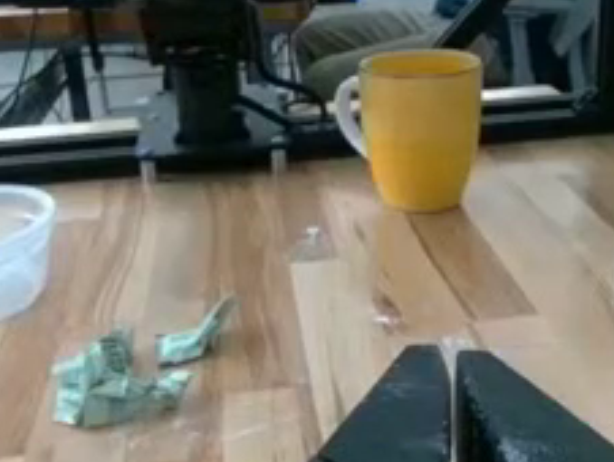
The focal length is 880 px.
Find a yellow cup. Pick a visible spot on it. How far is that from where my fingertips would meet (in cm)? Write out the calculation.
Where the fingertips would meet: pixel (461, 399), depth ≈ 11.0 cm
Yellow cup: pixel (417, 85), depth ≈ 58.8 cm
Forward = object depth − fingertip depth = 58.8 − 11.0 = 47.8 cm
Right of the fingertips ≈ 1.5 cm
Down from the fingertips ≈ -12.6 cm
Total distance = √(forward² + right² + down²) = √(47.8² + 1.5² + (-12.6)²) = 49.5 cm
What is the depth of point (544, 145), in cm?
76.1
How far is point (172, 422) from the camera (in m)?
0.411
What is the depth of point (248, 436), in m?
0.399
